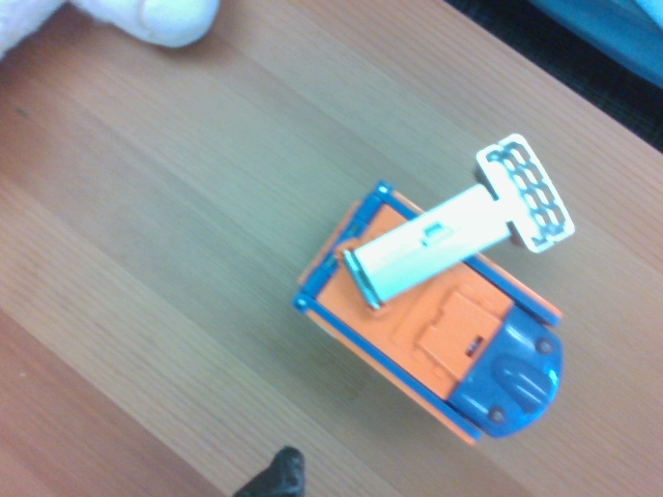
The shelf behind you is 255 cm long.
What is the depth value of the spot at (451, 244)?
Approximately 0.179 metres.
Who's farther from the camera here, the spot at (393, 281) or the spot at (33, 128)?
The spot at (33, 128).
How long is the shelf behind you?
255 cm
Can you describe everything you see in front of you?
I see an orange and blue toy truck with a pale ladder-like arm on top, resting on a wooden surface with visible planks. Part of a white plush-looking object is in the top left corner, and something blue is in the top right. A dark tip pokes in at the bottom edge, probably part of my gripper.
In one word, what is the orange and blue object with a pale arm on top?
Truck
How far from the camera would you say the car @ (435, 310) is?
Approximately 0.190 metres.
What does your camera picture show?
It shows a toy truck on a wooden surface, with part of a soft white object in the corner.
